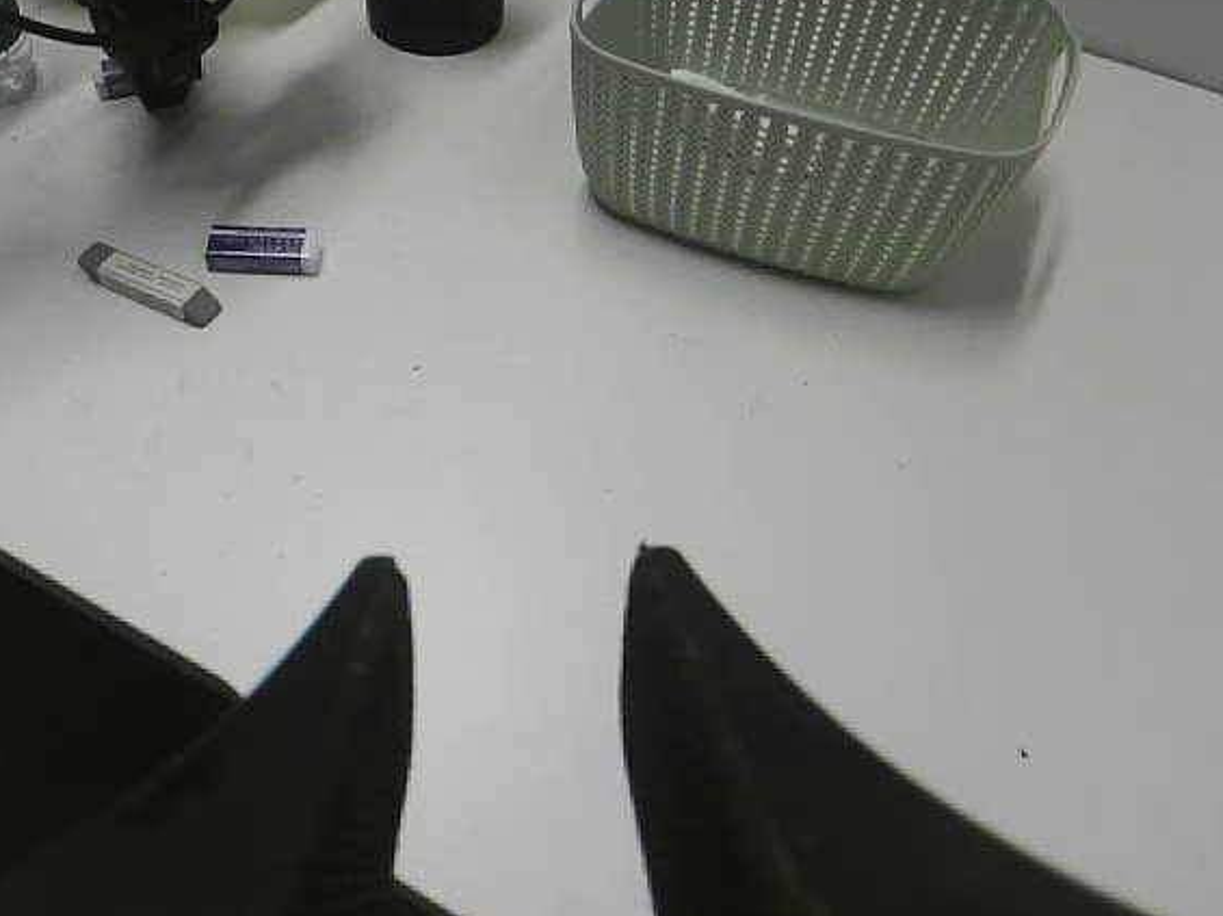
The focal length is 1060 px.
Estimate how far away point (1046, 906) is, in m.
0.060
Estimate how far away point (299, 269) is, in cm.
47.5
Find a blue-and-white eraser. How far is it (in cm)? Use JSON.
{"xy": [239, 250], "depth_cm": 47.2}
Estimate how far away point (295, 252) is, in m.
0.472
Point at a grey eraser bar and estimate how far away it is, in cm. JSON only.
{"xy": [163, 291], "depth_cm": 45.5}
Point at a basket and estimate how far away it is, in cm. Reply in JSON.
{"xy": [845, 59], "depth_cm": 54.4}
